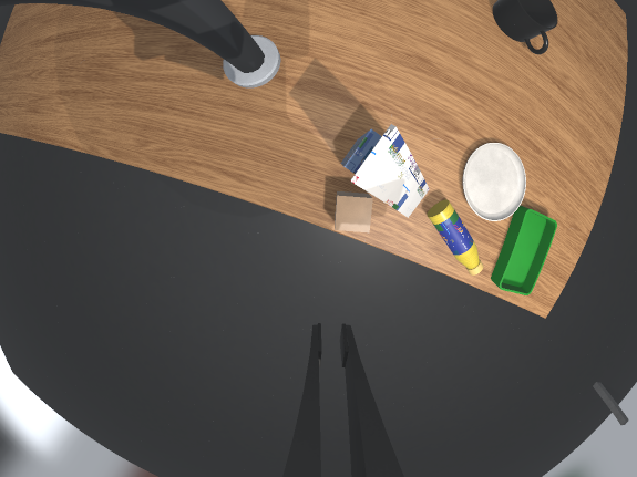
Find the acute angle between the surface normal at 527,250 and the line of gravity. 0 degrees
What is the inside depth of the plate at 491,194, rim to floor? 1.2 centimetres
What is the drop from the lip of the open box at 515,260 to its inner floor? 3.0 centimetres
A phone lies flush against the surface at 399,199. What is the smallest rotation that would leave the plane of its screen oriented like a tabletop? 58 degrees
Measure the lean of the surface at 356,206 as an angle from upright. 90 degrees
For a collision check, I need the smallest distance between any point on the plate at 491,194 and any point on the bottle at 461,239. 2.9 centimetres
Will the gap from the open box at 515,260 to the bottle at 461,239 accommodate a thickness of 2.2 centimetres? yes
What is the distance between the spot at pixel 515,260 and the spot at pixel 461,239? 16.7 centimetres
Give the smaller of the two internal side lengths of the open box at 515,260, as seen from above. 8.5 centimetres
